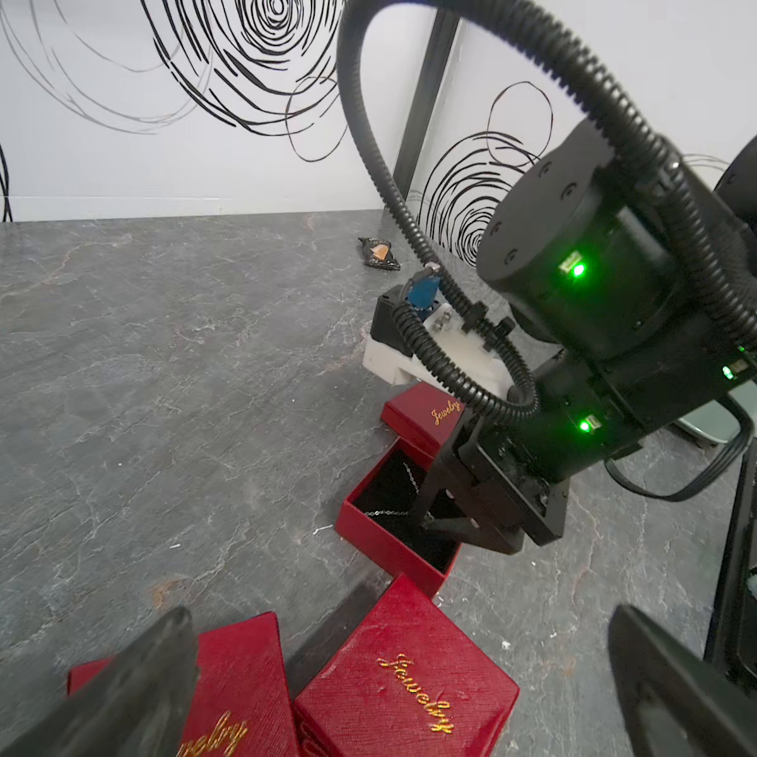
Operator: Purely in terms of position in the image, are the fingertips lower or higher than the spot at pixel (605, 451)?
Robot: Lower
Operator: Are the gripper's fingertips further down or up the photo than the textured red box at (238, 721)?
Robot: Up
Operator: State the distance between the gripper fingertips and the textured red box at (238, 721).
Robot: About 5 inches
